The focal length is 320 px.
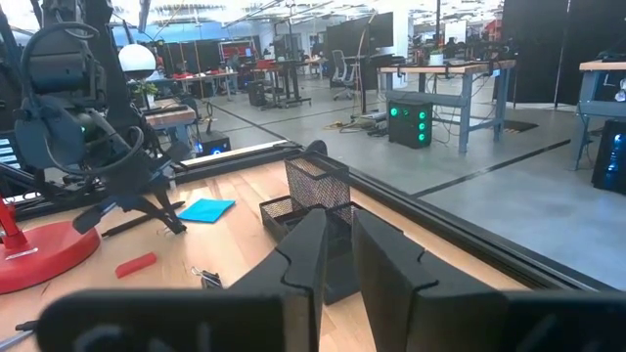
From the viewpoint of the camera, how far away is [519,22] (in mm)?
4236

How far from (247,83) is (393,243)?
4957 mm

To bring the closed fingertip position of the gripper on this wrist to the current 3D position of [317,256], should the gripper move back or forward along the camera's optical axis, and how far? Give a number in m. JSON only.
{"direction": "back", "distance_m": 0.039}

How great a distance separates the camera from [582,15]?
12.327 feet

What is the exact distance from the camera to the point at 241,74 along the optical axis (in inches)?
184.79

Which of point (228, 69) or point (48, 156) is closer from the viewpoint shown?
point (48, 156)

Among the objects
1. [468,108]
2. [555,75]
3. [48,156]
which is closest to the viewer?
[48,156]

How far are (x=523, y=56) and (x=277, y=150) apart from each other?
4.859m

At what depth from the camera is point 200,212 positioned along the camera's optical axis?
22.08 inches

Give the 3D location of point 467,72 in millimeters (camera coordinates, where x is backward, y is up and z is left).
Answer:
(-2914, 943, -1442)

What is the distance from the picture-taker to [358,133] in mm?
4119

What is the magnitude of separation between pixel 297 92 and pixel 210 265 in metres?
4.645

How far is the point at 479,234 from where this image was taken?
0.397m

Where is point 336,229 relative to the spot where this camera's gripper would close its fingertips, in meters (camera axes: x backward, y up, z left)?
(-0.312, -0.054, -0.023)

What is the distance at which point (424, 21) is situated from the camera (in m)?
4.236

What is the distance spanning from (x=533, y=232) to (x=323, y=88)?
3.758m

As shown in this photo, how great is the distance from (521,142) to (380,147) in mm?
1454

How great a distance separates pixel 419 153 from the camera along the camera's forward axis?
3.255 m

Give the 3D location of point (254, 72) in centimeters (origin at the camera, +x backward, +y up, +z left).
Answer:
(-472.2, 152.0, 84.4)

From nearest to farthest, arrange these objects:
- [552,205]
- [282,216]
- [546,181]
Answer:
[282,216] < [552,205] < [546,181]

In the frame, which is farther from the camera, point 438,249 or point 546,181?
point 546,181

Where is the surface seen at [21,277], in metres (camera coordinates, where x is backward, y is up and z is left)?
(-0.401, -0.131, 0.371)

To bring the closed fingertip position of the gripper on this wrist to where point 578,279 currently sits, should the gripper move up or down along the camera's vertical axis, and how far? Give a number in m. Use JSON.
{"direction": "down", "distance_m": 0.085}

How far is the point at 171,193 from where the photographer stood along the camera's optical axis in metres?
0.663

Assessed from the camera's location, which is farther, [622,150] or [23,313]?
[622,150]

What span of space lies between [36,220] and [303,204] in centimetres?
53.0

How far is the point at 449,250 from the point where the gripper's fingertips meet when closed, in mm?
337
